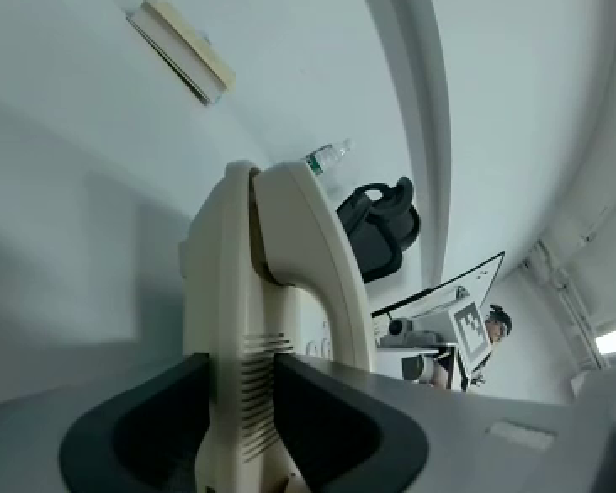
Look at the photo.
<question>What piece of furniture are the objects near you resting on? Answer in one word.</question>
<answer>Table</answer>
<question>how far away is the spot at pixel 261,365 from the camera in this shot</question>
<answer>10.4 cm</answer>
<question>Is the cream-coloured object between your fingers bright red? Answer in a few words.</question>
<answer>No, it isn't red</answer>
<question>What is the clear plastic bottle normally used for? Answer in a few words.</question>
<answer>Holding a drink</answer>
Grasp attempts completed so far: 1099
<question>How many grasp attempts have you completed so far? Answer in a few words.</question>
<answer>1099 grasp attempts</answer>
